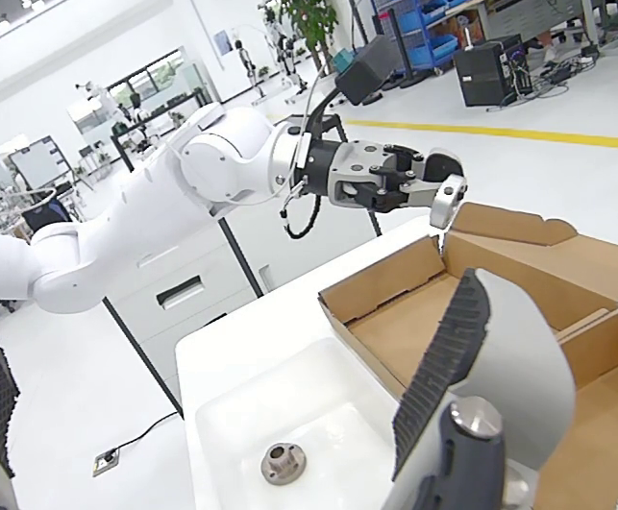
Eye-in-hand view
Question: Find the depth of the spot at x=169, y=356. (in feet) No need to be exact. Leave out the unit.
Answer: 4

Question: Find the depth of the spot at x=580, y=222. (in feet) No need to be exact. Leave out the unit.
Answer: 7

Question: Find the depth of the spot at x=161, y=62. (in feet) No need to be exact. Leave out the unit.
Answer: 20

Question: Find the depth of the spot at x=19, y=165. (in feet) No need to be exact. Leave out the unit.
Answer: 16

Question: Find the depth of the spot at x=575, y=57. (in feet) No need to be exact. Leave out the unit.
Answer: 13

